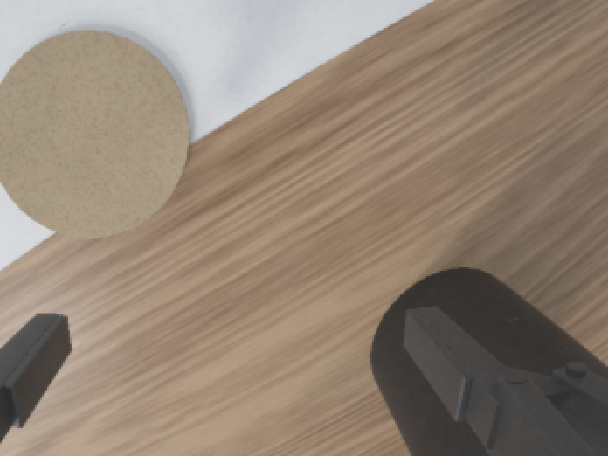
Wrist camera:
> What is the distance that the fingertips are from the mug at column 455, row 442?
A. 5 in
B. 2 in
C. 3 in
C.
> How far are the gripper fingertips from the coaster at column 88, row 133?
A. 18 in
B. 2 in
C. 9 in
D. 5 in
D.
> Lateral offset, tool tip to the point at column 21, row 158?
A. 4 in left
B. 4 in right
A.
> How much further along its pointing direction must the tool tip go to reach the level of the point at column 21, row 158?
A. 3 in
B. 5 in
C. 2 in
A.
